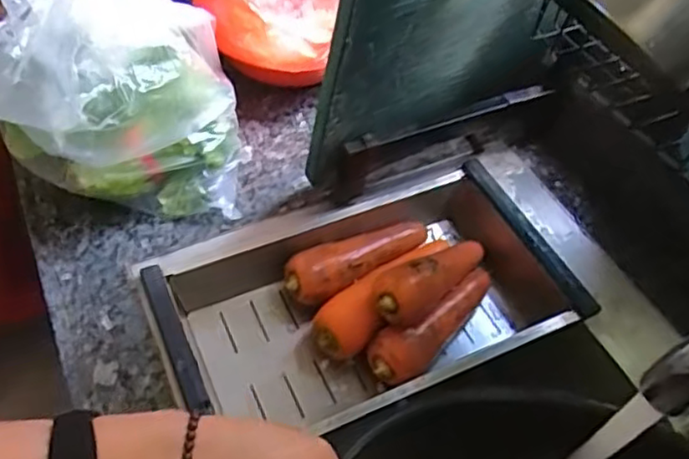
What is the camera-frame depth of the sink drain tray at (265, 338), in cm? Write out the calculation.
Edge pixels: (167, 379), (549, 243)
Physical size across the view ≈ 39.6 cm
Apparent size = √((549 - 167)² + (379 - 243)²) = 405 px
Focal length ≈ 660 px
Depth = focal length · physical size / apparent size = 660 · 39.6 / 405 = 64.5 cm
